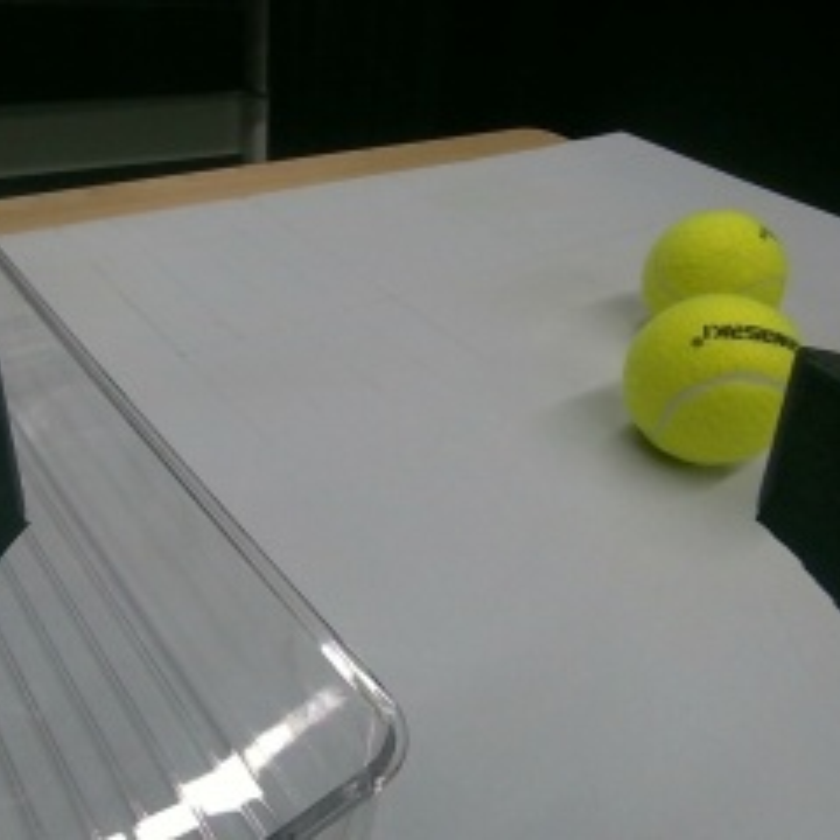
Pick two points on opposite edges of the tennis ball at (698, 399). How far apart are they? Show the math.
Physical span: about 6.5 cm
Edge pixels: (683, 460), (726, 294)
Span in the image = sqrt((726 - 683)^2 + (460 - 294)^2) = 171 px
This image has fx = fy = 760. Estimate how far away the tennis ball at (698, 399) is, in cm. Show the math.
Depth = focal length * physical span / span in the image = 760 * 6.5 / 171 = 28.9 cm
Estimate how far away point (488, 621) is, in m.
0.233
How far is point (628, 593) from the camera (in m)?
0.249
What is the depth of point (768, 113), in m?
0.791
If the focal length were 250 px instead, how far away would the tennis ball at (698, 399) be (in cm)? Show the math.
Depth = focal length * physical span / span in the image = 250 * 6.5 / 171 = 9.5 cm
